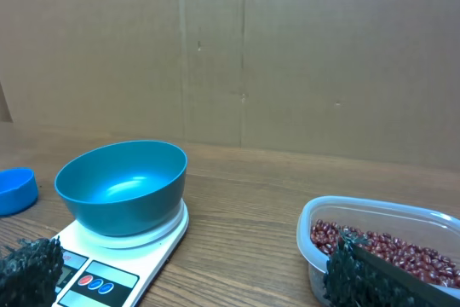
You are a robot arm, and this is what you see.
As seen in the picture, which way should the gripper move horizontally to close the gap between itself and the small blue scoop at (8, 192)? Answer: Left
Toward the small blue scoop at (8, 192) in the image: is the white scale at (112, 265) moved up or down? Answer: Up
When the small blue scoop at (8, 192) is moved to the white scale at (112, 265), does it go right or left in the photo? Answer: Right
